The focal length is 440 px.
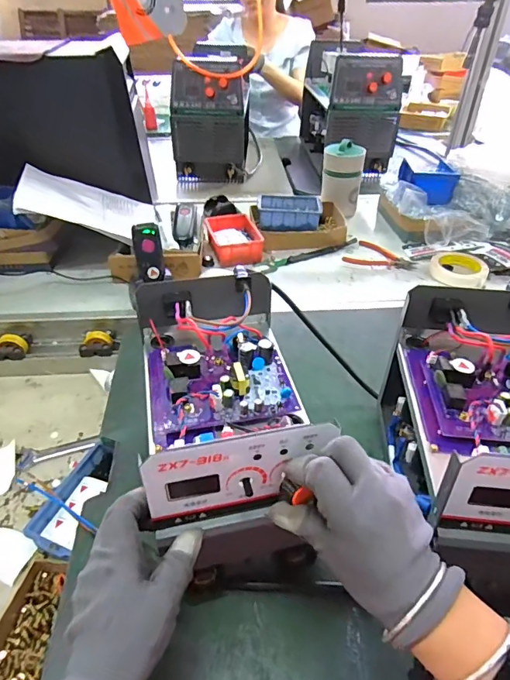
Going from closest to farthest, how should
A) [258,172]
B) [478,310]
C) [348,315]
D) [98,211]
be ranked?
[478,310], [348,315], [98,211], [258,172]

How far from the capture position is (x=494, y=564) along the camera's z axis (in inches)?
15.35

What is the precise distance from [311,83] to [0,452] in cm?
144.8

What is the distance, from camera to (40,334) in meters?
0.79

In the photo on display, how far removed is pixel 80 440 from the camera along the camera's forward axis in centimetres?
66.5

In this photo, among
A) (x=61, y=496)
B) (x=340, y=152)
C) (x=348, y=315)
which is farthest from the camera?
(x=340, y=152)

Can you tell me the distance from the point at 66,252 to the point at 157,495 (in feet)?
2.40

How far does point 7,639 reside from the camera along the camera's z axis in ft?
1.44

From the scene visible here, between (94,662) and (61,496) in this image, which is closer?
(94,662)

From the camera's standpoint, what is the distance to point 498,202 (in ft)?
3.03

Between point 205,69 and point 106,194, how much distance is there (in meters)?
0.47

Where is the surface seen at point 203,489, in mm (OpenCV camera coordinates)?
(-39, 113, 330)

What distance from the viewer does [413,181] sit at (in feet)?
3.20

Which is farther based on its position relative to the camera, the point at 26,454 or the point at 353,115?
the point at 353,115

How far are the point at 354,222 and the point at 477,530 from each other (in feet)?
3.16

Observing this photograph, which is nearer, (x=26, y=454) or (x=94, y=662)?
(x=94, y=662)

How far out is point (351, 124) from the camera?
1.21 metres

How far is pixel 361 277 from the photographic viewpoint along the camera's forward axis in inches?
34.49

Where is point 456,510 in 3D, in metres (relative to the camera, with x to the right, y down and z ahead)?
(0.152, 0.130, 0.331)

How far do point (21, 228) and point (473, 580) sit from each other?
0.88 meters

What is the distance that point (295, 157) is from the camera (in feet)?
4.93

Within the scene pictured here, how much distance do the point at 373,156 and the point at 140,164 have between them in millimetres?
687

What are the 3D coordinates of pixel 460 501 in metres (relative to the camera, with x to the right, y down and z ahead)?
(0.154, 0.121, 0.326)
